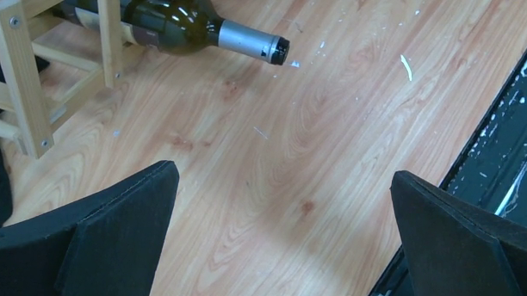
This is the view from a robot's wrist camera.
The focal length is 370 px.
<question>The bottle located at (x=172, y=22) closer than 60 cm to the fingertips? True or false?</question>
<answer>True.</answer>
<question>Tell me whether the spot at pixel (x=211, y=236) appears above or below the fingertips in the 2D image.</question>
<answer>Below.</answer>
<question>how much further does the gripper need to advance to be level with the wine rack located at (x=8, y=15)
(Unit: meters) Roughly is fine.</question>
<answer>About 0.10 m.</answer>
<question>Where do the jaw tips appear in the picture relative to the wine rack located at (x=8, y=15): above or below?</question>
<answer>Below.</answer>
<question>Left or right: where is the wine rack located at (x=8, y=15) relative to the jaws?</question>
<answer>Left.</answer>
